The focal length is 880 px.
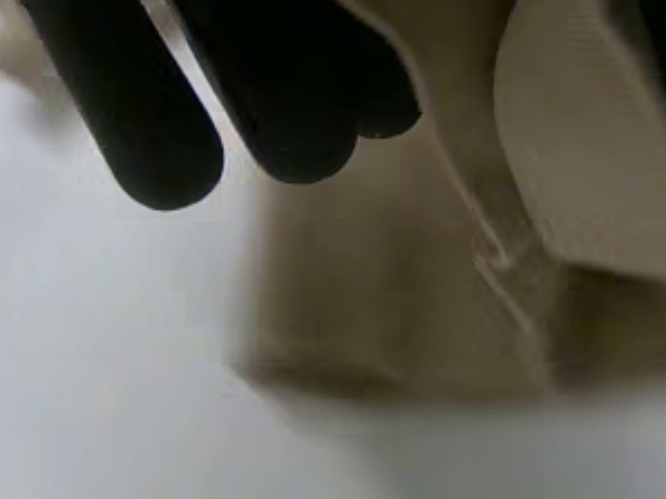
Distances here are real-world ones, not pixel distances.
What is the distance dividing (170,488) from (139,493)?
1.0 centimetres

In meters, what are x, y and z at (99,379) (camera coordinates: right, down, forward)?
(-0.072, 0.040, 0.284)

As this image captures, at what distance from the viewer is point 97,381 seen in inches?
11.18

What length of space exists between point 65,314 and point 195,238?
0.167ft

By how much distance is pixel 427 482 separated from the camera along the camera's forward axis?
0.23 metres

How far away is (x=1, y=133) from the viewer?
356mm

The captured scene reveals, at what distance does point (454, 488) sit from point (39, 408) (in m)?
0.14

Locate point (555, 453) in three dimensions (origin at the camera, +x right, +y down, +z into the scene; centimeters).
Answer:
(5.7, 5.2, 22.5)

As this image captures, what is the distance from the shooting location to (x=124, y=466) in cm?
26.6

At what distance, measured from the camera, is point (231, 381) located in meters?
0.27

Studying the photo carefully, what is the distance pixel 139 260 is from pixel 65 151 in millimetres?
67

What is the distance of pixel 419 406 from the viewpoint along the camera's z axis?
243mm

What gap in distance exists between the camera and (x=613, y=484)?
216 mm

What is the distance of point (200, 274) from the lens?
286mm

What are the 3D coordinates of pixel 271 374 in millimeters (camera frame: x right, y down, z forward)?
(-17, 36, 263)

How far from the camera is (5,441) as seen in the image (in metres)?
0.29
